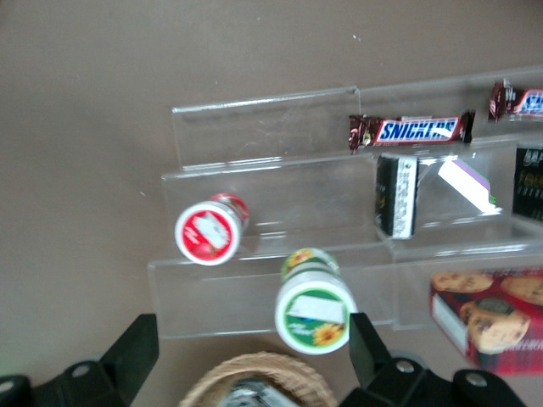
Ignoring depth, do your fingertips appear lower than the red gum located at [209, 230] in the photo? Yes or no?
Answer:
Yes.
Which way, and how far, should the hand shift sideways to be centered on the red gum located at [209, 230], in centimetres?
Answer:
Approximately 4.7 centimetres left.
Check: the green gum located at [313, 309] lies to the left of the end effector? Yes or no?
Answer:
No
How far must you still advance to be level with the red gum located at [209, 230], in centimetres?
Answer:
12.5 centimetres or so.
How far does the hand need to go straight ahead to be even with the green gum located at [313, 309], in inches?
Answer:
2.4 inches forward.
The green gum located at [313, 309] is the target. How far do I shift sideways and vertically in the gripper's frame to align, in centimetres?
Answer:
You'd move 3.5 centimetres right and 2.5 centimetres down.
